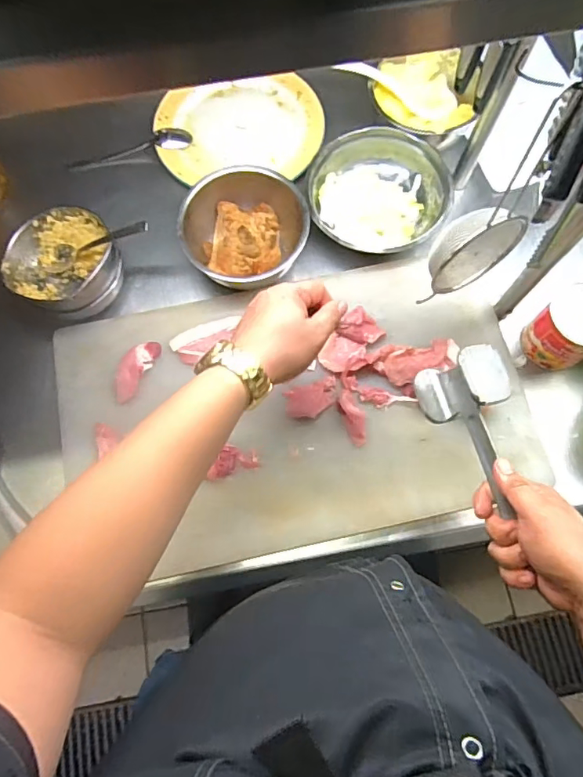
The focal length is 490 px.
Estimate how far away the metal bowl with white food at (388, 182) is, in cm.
70.5
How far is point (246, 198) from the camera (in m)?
0.649
